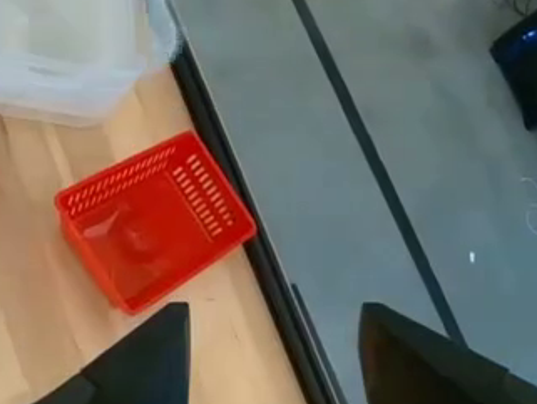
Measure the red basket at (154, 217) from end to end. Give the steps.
True span ≈ 15.3 cm
Edge pixels: (83, 263), (220, 171)
Apparent span = √((220 − 83)² + (263 − 171)²) = 165 px
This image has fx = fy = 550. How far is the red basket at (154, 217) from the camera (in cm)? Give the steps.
Distance from the camera = focal length × true span ÷ apparent span = 550 × 15.3 ÷ 165 = 51.0 cm
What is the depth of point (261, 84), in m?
1.835
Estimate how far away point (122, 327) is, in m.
0.488
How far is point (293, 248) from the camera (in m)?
1.719
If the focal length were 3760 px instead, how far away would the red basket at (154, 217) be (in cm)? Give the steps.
Distance from the camera = focal length × true span ÷ apparent span = 3760 × 15.3 ÷ 165 = 348.7 cm
